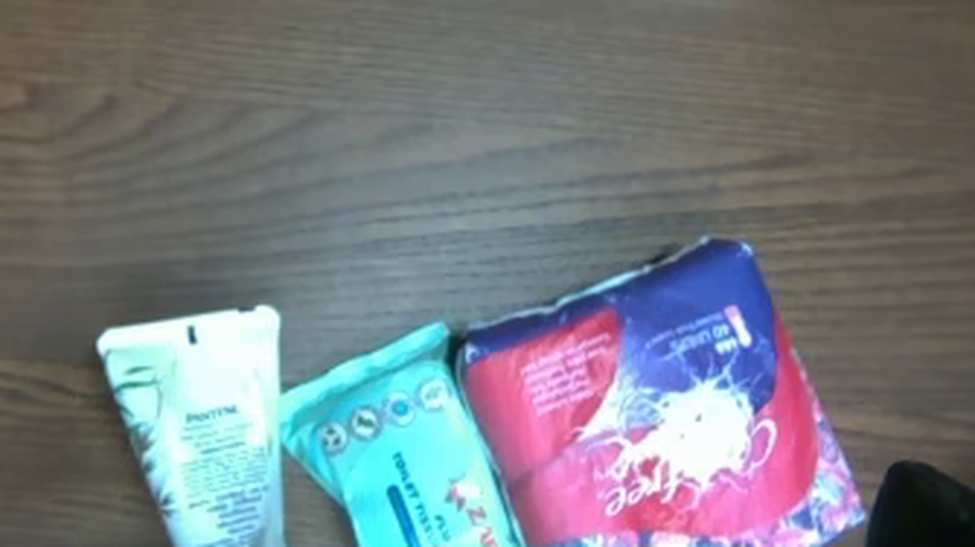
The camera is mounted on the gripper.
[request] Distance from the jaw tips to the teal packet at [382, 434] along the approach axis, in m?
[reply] About 0.231m, forward only.
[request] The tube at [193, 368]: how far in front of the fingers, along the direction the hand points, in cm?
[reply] Looks like 24.1cm.
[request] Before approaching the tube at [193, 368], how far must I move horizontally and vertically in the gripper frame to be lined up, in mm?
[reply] Go 67mm to the left and 166mm down.
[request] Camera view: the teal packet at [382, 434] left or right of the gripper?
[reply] Right for the teal packet at [382, 434].
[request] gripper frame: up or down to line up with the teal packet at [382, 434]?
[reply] Shift down.
